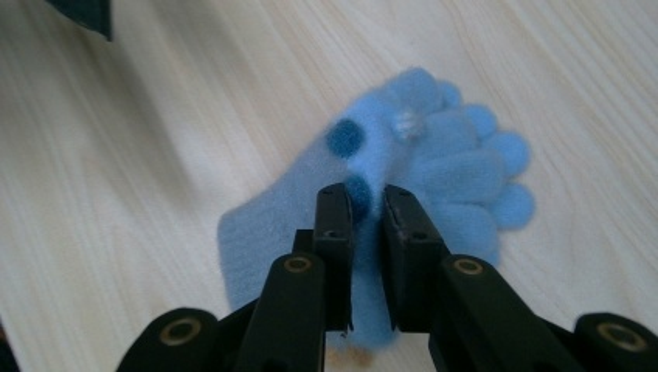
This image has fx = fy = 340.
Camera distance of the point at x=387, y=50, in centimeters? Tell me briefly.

From the lens, the point at x=387, y=50 is about 16.7 centimeters away.

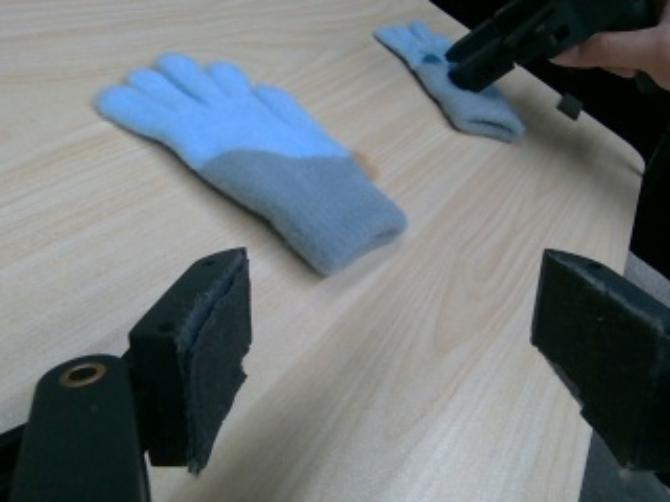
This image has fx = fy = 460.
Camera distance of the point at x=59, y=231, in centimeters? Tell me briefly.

From the lens, the point at x=59, y=231 is about 15.0 centimeters away.

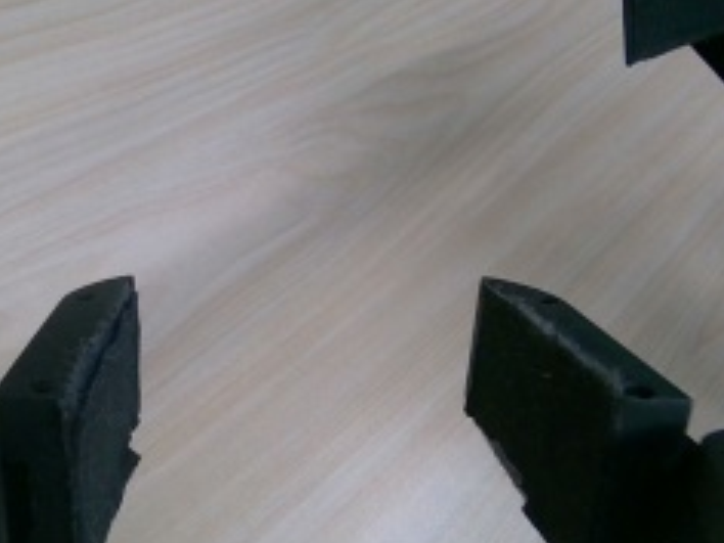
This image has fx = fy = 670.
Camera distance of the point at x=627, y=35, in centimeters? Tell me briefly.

From the lens, the point at x=627, y=35 is about 21.7 centimeters away.

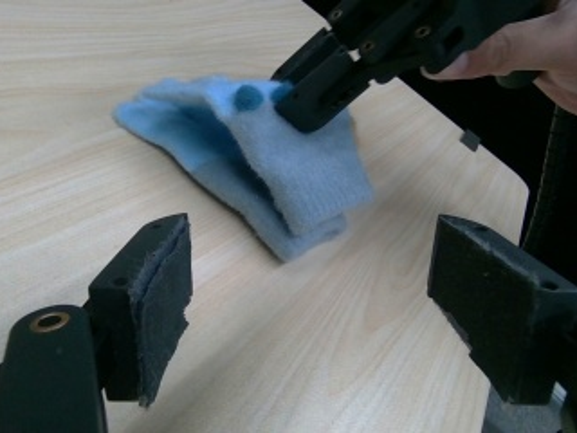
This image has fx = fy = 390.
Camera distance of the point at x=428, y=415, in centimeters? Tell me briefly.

From the lens, the point at x=428, y=415 is about 17.5 centimeters away.

